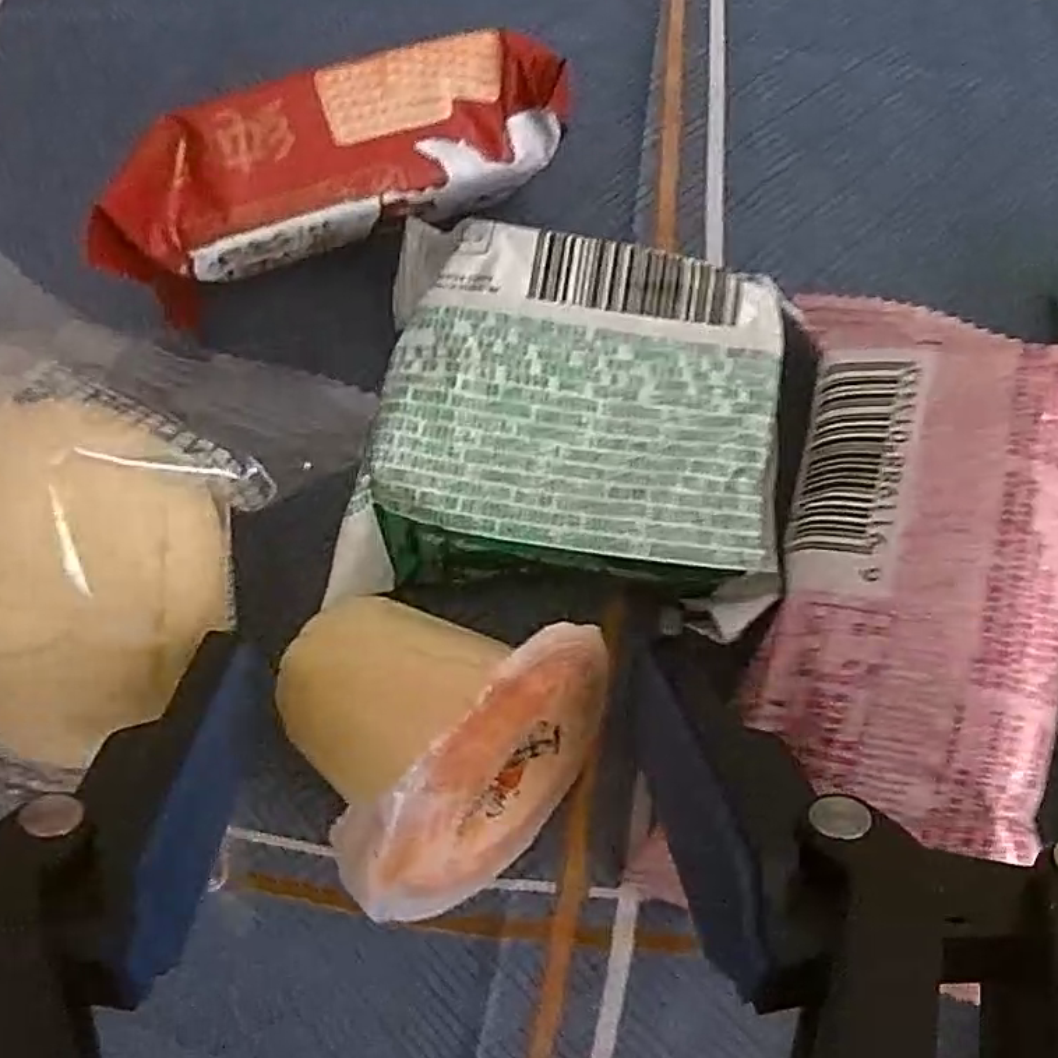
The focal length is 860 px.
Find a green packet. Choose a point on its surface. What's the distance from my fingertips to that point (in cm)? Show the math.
Where the fingertips would meet: at (441, 658), depth ≈ 12.9 cm
Green packet: at (578, 401), depth ≈ 12.0 cm
Ahead = object depth - fingertip depth = 12.0 - 12.9 = -0.9 cm
Right of the fingertips ≈ 1.9 cm
Down from the fingertips ≈ -3.9 cm
Total distance = √(ahead² + right² + down²) = √((-0.9)² + 1.9² + (-3.9)²) = 4.4 cm
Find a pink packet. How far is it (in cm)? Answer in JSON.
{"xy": [912, 672], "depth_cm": 8.7}
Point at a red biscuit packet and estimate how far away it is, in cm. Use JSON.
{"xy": [229, 186], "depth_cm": 12.3}
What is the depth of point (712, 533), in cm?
11.1
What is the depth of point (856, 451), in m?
0.11
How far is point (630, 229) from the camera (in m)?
0.16
